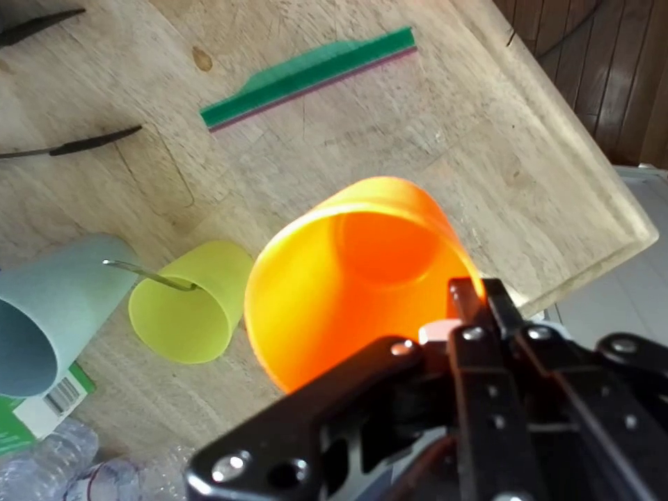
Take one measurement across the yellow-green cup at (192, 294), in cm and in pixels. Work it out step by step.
Physical size ≈ 7.3 cm
Opposite edges: (172, 262), (227, 348)
Size in the image = √((227 − 172)² + (348 − 262)²) = 102 px
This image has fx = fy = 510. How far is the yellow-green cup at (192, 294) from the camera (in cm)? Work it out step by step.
Depth = focal length × physical size / size in the image = 510 × 7.3 / 102 = 36.5 cm
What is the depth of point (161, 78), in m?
0.379
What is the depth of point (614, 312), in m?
0.623
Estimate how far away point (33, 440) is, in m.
0.482
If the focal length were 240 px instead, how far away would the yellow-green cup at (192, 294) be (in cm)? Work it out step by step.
Depth = focal length × physical size / size in the image = 240 × 7.3 / 102 = 17.2 cm
